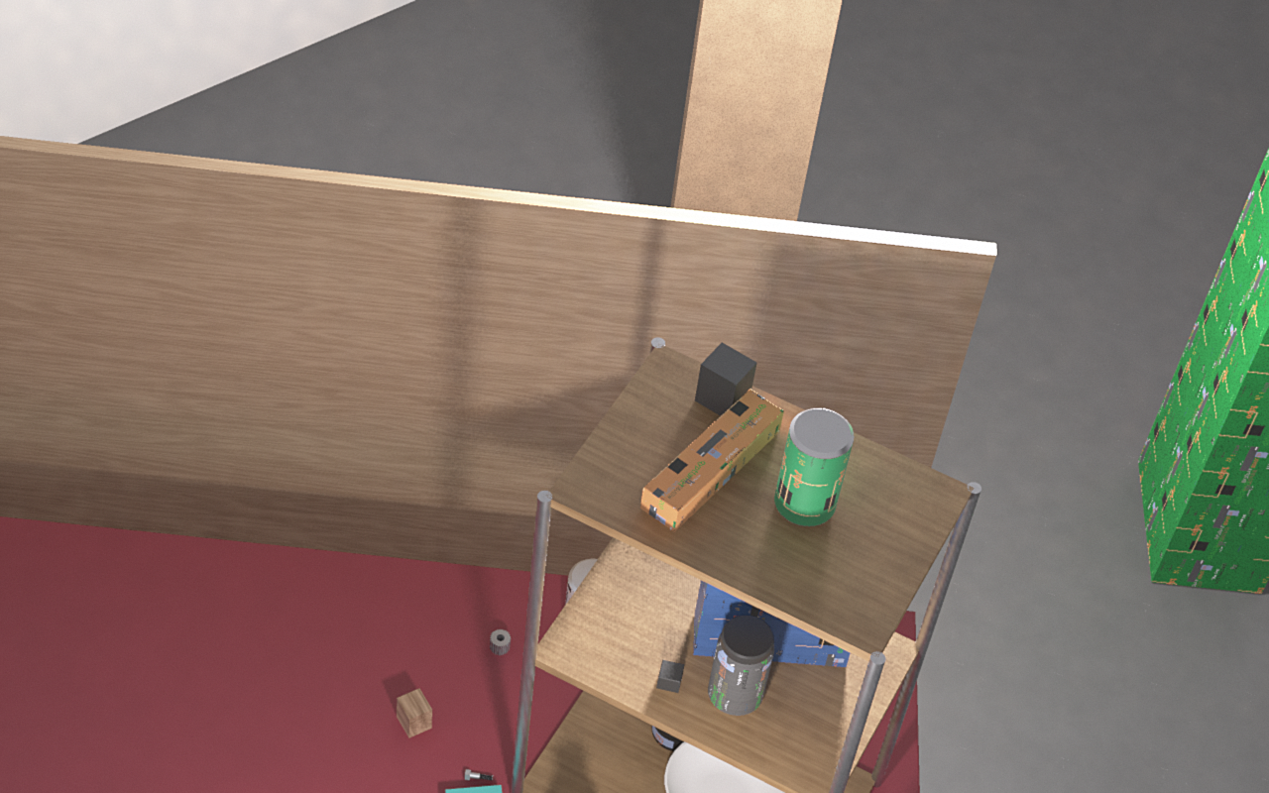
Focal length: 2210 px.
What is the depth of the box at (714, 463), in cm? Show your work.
Actual size ~ 5.4 cm
Edges: (694, 441), (729, 478)
Size in the image = sqrt((729 - 694)**2 + (478 - 441)**2) = 51 px
Depth = focal length * actual size / size in the image = 2210 * 5.4 / 51 = 234.0 cm
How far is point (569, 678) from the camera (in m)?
2.530
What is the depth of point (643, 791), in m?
2.783
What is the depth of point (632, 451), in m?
2.362
